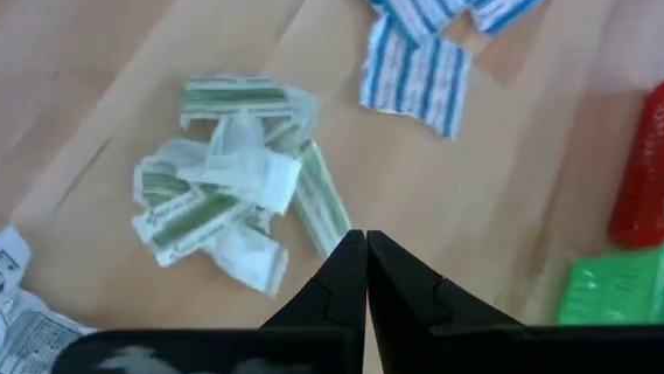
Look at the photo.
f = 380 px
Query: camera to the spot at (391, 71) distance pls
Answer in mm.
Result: 200 millimetres or so.
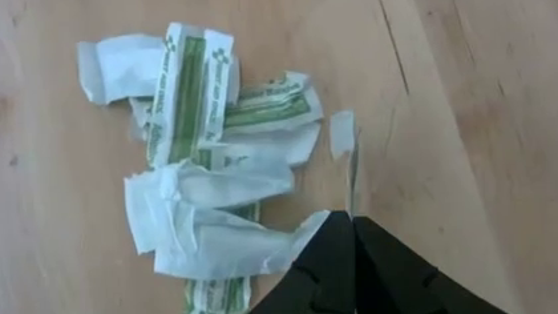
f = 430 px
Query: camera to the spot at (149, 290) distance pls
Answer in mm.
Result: 139 millimetres or so.
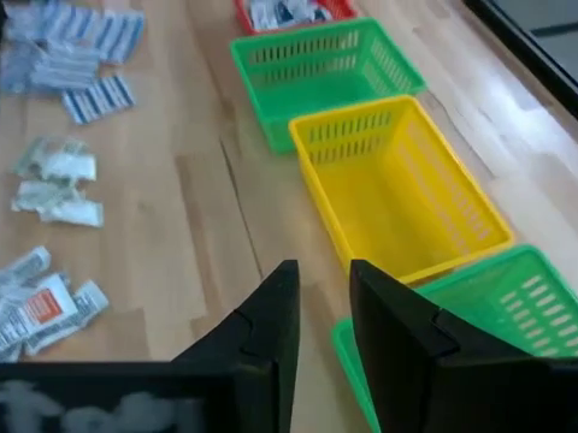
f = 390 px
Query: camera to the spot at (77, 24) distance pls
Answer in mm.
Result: 458 millimetres or so.
